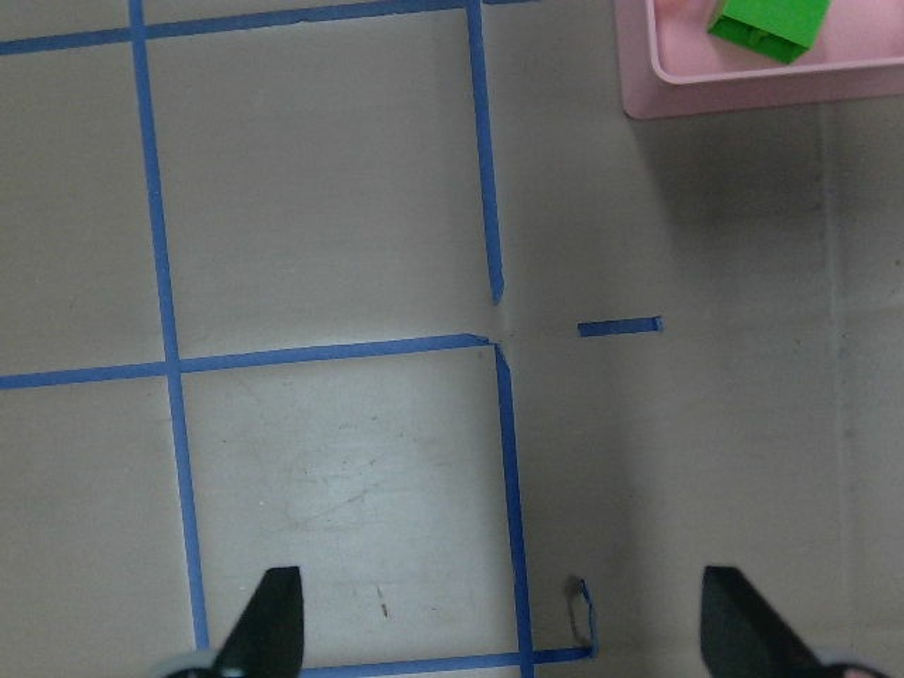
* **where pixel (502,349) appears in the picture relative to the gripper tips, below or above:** above
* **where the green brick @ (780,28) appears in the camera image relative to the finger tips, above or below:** above
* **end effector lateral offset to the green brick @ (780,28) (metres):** right by 0.20
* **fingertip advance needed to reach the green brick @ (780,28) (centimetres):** 29
